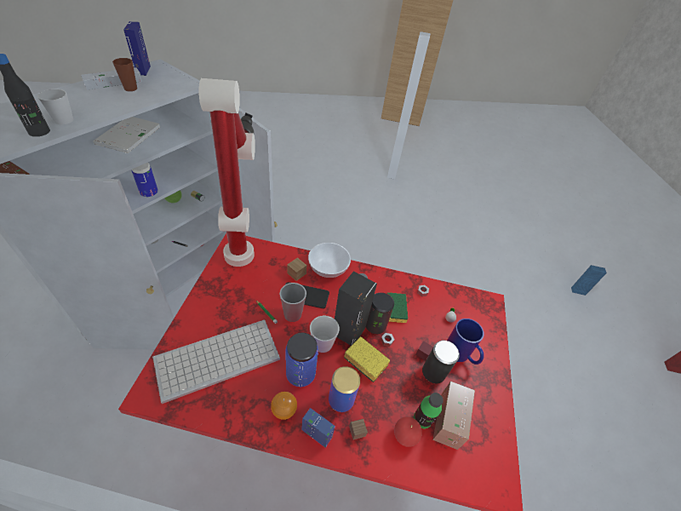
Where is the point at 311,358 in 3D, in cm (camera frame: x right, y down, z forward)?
(-6.9, 24.3, 91.2)

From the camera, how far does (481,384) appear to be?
1060 millimetres

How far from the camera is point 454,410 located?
920 millimetres

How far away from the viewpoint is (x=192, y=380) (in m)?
0.974

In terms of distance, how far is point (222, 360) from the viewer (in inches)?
40.12

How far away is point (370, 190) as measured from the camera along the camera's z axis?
9.156 ft

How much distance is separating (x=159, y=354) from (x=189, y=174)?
1.015 metres

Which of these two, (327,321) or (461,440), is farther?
(327,321)

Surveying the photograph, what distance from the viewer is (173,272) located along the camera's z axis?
2.110 m

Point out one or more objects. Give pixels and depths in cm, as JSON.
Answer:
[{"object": "mug", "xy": [470, 334], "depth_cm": 110.2}, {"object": "can", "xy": [344, 388], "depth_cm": 88.8}, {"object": "cup", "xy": [293, 296], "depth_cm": 113.1}, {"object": "block", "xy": [424, 350], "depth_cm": 107.7}]

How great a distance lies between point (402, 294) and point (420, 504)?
35.40 inches

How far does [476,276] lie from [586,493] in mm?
1143

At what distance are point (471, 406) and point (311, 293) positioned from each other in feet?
1.777

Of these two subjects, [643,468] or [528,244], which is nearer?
[643,468]

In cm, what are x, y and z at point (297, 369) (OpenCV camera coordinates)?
(-10.3, 27.1, 92.8)

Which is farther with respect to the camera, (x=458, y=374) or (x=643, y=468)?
(x=643, y=468)

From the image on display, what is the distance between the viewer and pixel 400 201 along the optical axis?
273.9cm

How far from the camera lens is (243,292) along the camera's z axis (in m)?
1.188
